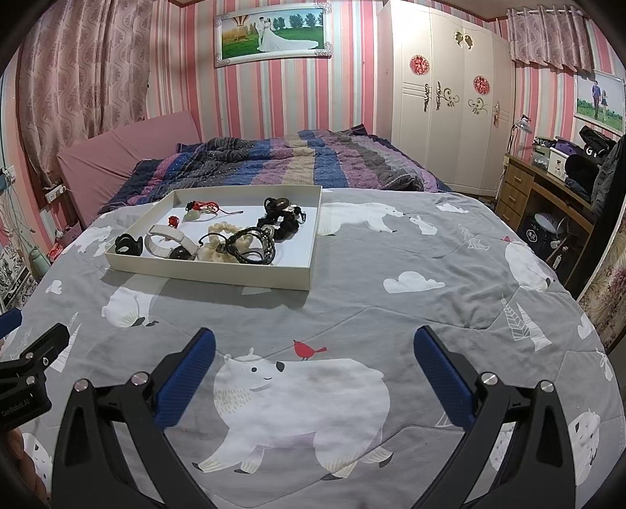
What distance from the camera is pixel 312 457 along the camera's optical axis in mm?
132

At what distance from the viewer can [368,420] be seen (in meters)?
0.155

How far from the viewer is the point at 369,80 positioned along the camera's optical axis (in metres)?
2.231

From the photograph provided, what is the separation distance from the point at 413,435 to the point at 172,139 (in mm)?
2775

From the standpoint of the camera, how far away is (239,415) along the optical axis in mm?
157

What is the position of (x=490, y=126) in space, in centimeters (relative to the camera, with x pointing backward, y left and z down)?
(-187.9, -198.2, -143.3)

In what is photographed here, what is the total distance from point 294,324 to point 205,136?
10.257 feet

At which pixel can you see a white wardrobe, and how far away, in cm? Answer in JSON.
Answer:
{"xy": [446, 97], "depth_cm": 178.3}

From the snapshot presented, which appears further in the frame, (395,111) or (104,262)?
(395,111)

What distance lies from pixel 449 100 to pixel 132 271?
274.4cm

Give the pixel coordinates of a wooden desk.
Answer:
[549, 186]

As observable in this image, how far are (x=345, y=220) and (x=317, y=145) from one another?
170.0 cm

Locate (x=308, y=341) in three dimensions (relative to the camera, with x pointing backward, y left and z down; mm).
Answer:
(-219, 5, 82)

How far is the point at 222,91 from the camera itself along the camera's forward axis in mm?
2264

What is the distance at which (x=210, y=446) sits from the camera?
0.431 feet

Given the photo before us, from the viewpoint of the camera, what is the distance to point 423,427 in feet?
0.469

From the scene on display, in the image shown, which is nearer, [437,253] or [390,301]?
[390,301]

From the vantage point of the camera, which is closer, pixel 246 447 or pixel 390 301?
pixel 246 447

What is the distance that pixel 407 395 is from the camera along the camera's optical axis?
6.65 inches
